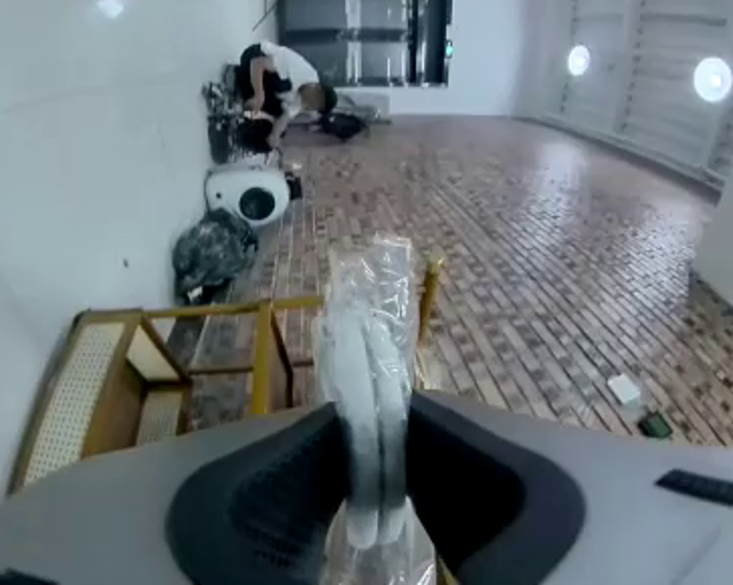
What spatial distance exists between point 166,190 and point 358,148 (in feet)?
7.790

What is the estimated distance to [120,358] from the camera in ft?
1.526

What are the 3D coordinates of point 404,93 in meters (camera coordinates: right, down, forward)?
(0.706, -3.610, 4.817)

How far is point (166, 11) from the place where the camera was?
2.454 ft

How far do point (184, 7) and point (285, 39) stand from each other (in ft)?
14.725

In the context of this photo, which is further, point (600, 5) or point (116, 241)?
point (600, 5)

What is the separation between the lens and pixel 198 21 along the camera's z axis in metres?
1.048

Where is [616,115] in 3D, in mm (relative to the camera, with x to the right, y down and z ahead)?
(4408, -2934, 3855)

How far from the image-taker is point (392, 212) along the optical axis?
1734 millimetres

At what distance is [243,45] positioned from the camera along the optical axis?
193.0cm

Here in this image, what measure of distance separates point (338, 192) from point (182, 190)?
1082 millimetres

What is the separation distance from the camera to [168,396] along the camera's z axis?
699 millimetres

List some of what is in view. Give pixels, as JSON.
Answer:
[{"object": "bagged slippers", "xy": [372, 323]}]

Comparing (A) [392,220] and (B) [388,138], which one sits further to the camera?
(B) [388,138]

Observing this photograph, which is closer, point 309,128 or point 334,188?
point 334,188

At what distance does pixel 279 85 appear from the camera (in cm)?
161.3

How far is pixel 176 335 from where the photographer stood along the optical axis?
0.972 m

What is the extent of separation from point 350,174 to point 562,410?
2.079 metres
